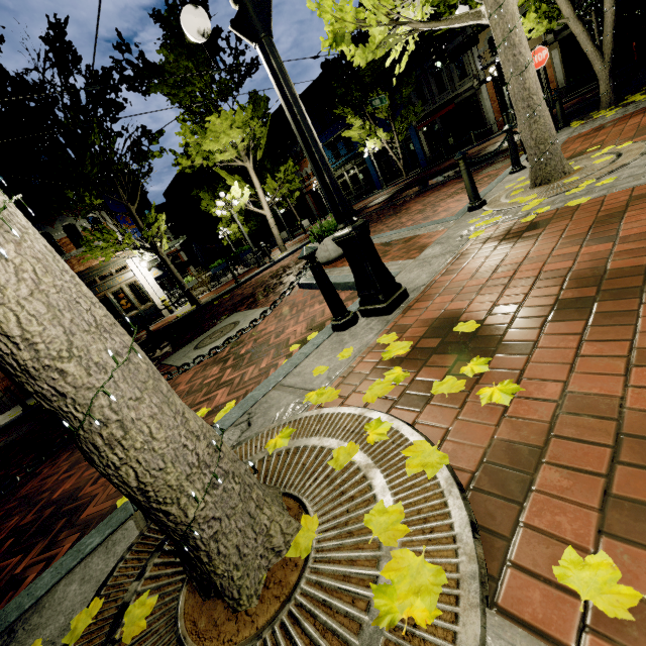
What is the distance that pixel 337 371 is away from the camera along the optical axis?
250 centimetres

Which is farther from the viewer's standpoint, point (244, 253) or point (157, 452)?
point (244, 253)

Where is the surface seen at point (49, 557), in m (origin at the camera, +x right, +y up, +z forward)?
(-2.03, -1.74, 2.40)

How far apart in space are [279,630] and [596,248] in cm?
292

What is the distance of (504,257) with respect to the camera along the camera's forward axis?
2986 mm

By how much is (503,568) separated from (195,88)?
16288 millimetres

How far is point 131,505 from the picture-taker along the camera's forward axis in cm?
221

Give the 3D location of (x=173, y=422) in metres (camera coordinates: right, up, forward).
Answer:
(-0.52, -0.34, 1.12)

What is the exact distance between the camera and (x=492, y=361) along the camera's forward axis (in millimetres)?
1795

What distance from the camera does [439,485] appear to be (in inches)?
49.7

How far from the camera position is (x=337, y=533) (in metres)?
1.29

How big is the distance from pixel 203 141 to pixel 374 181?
70.6 ft

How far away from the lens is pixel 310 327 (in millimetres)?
4266

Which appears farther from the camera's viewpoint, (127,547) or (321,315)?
(321,315)

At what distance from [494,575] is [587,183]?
4239 mm

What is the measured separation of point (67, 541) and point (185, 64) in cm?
1468

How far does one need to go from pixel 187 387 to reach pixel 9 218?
12.9ft

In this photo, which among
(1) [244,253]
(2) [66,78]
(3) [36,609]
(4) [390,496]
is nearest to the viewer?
(4) [390,496]

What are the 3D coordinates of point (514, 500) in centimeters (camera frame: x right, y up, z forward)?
(67, -62, 113)

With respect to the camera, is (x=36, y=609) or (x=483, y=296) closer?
(x=36, y=609)

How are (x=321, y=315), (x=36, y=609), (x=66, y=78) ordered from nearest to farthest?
1. (x=36, y=609)
2. (x=321, y=315)
3. (x=66, y=78)

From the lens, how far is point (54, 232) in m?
13.6

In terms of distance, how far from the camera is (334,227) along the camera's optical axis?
21.7ft
